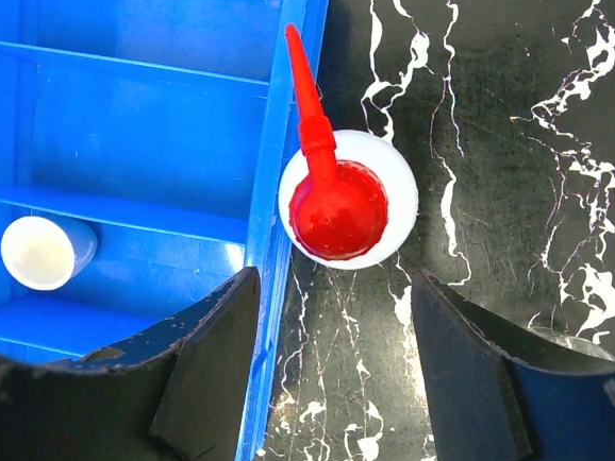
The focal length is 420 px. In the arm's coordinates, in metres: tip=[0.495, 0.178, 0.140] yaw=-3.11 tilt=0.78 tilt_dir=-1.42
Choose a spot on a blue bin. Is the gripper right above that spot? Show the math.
Blue bin: pixel (282, 154)
Spot straight below the gripper: (341, 263)
Gap right in the picture ≈ -0.028 m
Gap up in the picture ≈ 0.046 m
Picture right, in the arm's axes = (cos(yaw), sin(yaw)) = (cos(-3.11), sin(-3.11)) = (-1.000, -0.032)
Picture up, in the arm's axes = (-sin(yaw), cos(yaw)) = (0.032, -1.000)
Move = gap right × picture right + gap up × picture up = -0.028 × (-1.000, -0.032) + 0.046 × (0.032, -1.000) = (0.029, -0.045) m
Goal = tip + move = (0.495, 0.178) + (0.029, -0.045) = (0.524, 0.133) m
Distance to move = √(0.029² + (-0.045)²) = 0.054 m
Lined up (within 0.02 m)? 0.054 ≥ 0.02, so no
